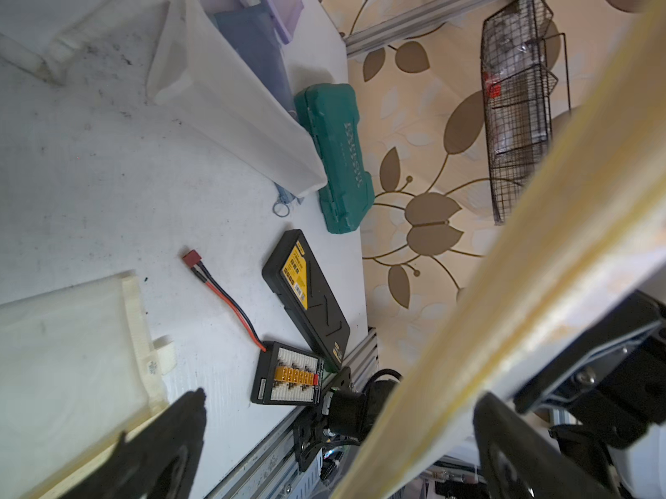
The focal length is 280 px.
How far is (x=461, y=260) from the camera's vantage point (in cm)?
67.5

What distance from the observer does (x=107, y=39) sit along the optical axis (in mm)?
224

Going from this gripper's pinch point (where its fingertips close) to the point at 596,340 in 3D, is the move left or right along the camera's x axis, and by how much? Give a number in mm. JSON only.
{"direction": "right", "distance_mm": 122}

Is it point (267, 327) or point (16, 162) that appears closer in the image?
point (16, 162)

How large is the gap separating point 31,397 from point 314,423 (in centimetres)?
34.0

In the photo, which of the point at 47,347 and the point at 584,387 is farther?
the point at 47,347

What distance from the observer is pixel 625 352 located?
0.484ft

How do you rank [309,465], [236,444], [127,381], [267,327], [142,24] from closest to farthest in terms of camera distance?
[127,381] → [142,24] → [236,444] → [267,327] → [309,465]

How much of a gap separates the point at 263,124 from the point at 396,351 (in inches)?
25.03

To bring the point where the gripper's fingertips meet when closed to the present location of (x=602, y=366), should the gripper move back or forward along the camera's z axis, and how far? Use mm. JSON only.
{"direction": "forward", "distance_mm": 54}

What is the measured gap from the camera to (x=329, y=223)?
0.531m

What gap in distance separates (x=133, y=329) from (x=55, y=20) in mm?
200

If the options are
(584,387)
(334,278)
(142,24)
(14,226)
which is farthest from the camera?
(334,278)

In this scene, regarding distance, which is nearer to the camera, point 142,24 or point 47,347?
point 47,347

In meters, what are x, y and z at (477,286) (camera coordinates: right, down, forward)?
(0.051, 0.012, 0.098)

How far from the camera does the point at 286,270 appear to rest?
0.374 metres

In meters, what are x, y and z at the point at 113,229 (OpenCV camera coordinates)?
(-0.169, -0.014, 0.219)

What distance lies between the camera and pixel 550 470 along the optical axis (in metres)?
0.062

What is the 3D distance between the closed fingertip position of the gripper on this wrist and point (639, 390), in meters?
0.173

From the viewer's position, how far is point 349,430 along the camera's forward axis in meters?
0.441

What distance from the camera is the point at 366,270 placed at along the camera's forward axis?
0.779m

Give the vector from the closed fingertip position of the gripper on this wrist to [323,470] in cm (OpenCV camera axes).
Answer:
(-1.8, 29.1, 36.6)

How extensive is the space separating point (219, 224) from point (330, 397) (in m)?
0.326

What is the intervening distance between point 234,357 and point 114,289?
0.144 meters

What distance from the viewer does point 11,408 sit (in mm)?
167

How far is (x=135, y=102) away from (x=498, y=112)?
58.6cm

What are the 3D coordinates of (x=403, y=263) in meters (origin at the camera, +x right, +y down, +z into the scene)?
(0.188, 0.033, 0.735)
